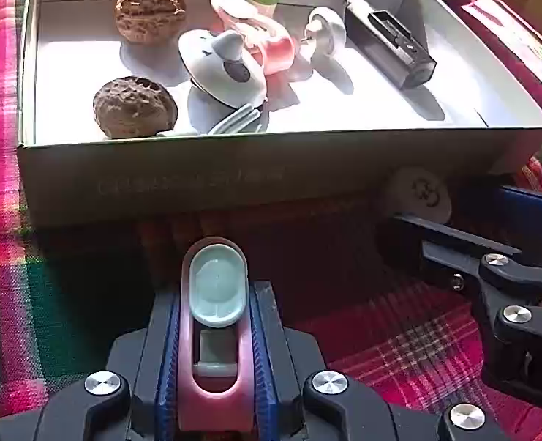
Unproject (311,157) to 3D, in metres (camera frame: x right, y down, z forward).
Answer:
(0.013, -0.020, 0.144)

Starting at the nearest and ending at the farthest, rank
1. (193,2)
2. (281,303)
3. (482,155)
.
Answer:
(281,303) < (482,155) < (193,2)

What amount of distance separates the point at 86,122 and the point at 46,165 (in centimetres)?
5.6

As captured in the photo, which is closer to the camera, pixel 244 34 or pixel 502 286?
pixel 502 286

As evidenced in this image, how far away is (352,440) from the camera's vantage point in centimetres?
6.8

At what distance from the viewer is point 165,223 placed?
0.472 feet

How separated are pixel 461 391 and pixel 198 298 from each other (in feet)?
0.328

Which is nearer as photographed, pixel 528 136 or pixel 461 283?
pixel 461 283

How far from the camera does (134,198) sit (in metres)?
0.130

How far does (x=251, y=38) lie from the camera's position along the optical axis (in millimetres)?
189

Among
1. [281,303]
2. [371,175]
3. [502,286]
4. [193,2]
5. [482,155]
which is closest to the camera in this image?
[502,286]

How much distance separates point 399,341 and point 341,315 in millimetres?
23

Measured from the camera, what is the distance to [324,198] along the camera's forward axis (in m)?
0.171

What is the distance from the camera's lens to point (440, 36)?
26.2 centimetres

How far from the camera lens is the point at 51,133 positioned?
148mm

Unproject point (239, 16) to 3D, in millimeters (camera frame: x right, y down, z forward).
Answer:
(-13, -94, 193)

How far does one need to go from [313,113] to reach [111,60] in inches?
3.69

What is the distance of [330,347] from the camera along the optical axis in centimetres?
13.7

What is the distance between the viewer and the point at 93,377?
79 millimetres

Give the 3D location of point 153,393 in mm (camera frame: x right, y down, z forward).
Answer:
(-21, 33, 77)

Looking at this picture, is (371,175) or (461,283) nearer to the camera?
(461,283)

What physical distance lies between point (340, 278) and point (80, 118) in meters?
0.112

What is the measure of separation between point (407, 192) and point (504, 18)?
1.287ft
